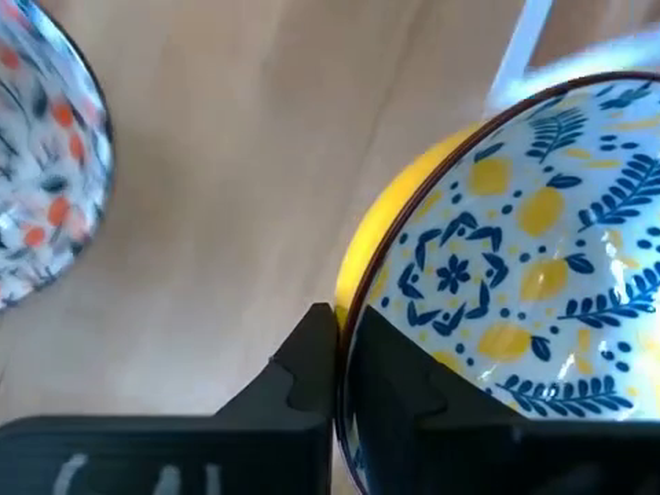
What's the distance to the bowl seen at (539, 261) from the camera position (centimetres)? 14.9 cm
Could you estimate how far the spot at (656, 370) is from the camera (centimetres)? 14.3 cm
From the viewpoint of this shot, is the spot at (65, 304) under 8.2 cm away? no
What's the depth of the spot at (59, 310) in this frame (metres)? 0.200 m
